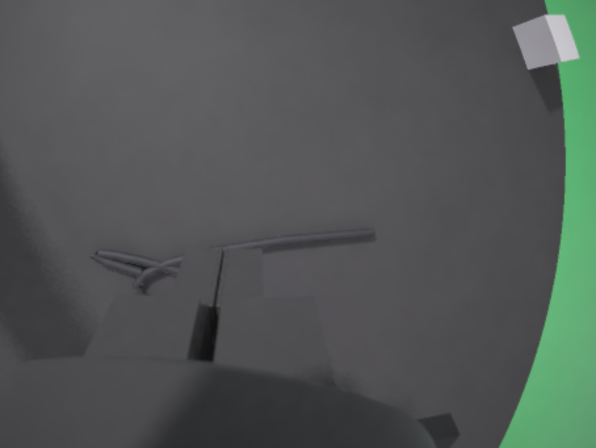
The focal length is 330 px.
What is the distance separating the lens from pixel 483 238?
0.198m

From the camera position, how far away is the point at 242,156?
156 mm

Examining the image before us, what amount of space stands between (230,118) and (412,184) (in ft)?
0.340

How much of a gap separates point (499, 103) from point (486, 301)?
0.135 meters

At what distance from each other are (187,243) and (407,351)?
0.151m

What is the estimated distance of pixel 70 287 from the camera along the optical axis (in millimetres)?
144

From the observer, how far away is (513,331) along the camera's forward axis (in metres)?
0.223

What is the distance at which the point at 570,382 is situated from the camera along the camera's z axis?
61.13 inches

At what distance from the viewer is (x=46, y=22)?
0.389ft

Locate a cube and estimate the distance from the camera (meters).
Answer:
(545,41), 0.163 meters

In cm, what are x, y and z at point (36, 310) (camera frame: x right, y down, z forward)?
(-14.5, 4.9, 14.1)

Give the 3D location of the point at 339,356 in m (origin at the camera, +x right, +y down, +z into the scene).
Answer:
(0.026, 0.078, 0.186)

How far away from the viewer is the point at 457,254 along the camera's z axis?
0.194 metres

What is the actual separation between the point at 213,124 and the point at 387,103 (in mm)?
92

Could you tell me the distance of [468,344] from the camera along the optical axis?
211 mm
